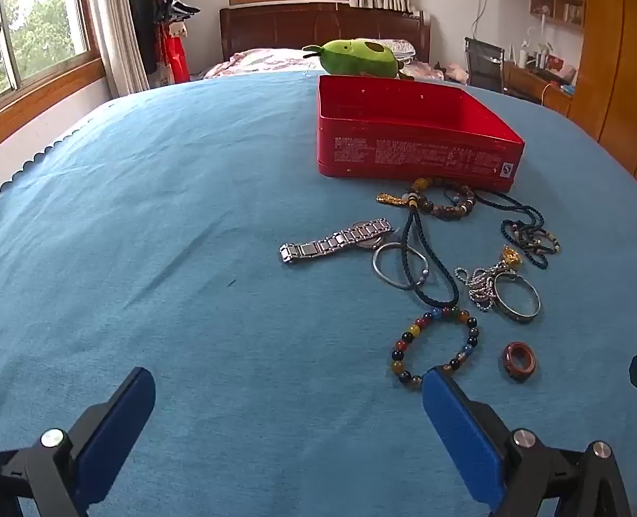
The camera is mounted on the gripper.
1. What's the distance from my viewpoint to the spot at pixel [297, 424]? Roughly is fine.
That's 17cm.
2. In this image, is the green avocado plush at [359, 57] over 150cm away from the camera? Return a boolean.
false
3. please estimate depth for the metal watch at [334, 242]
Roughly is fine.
Its depth is about 27cm.
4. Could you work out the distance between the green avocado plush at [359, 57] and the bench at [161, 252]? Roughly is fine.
It comes to 62cm.
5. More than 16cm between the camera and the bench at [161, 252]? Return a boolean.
true
